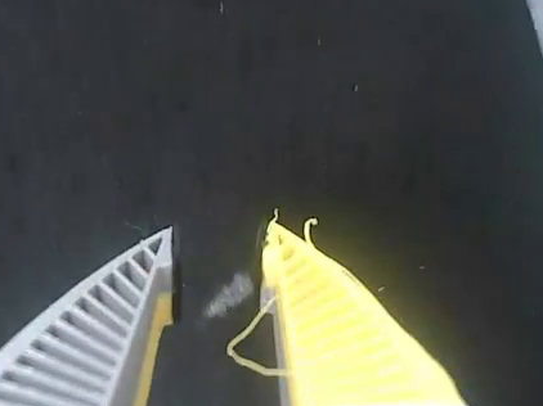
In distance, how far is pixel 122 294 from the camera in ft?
0.362

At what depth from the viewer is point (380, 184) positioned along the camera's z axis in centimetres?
17.4

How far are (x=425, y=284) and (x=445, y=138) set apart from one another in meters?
0.044

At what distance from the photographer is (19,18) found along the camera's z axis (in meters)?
0.173

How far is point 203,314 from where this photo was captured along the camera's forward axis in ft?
0.556

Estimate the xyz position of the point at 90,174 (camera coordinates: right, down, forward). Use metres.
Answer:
(-0.053, -0.008, 0.170)

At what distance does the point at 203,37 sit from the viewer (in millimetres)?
175

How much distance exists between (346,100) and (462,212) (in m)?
0.047

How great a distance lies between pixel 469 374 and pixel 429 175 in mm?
57

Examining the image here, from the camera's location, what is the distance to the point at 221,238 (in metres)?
0.171

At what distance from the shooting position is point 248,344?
170mm

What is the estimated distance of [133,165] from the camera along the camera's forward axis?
0.170 m

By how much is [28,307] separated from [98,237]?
0.028 m

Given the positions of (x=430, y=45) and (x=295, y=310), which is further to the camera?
(x=430, y=45)

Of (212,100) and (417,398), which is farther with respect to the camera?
(212,100)

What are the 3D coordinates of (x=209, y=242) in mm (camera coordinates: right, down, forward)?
(-18, 11, 170)

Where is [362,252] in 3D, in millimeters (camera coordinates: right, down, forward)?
(26, 14, 173)

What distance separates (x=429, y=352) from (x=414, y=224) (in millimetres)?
36

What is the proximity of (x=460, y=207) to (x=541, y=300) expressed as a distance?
3.5 cm

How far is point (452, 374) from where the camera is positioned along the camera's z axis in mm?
173

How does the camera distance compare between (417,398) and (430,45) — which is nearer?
(417,398)
